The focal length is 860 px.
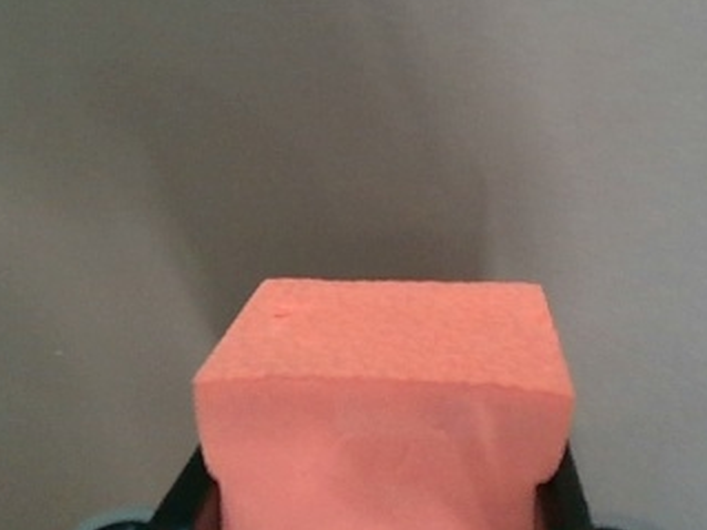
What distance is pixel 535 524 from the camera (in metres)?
0.138

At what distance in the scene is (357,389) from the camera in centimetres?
13.1

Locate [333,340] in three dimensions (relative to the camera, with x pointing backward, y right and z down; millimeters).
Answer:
(-144, -3, 12)

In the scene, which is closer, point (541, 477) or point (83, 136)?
point (541, 477)

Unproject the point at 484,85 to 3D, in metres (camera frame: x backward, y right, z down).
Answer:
(-0.204, 0.032, -0.044)

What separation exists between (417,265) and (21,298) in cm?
11.4

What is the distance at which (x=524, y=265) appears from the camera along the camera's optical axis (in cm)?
21.2

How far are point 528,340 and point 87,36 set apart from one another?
14.9cm

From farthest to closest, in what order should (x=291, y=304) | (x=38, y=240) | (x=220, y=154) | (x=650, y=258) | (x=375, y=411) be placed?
1. (x=38, y=240)
2. (x=220, y=154)
3. (x=650, y=258)
4. (x=291, y=304)
5. (x=375, y=411)

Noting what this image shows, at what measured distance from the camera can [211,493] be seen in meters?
0.141

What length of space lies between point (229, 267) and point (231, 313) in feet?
0.042

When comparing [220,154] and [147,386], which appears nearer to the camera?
[220,154]

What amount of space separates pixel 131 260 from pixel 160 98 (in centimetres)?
4.5

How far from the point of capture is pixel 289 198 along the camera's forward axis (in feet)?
0.736

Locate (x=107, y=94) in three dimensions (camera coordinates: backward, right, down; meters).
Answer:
(-0.231, -0.065, -0.045)

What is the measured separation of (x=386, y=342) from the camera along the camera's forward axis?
0.469 ft

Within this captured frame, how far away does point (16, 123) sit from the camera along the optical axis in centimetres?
24.0

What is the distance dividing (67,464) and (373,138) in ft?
0.431

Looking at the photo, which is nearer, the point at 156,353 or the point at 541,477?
the point at 541,477

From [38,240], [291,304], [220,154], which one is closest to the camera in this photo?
[291,304]

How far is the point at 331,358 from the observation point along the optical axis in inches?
5.40

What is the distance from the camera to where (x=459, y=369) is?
0.438 ft

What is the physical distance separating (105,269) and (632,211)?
14.1cm
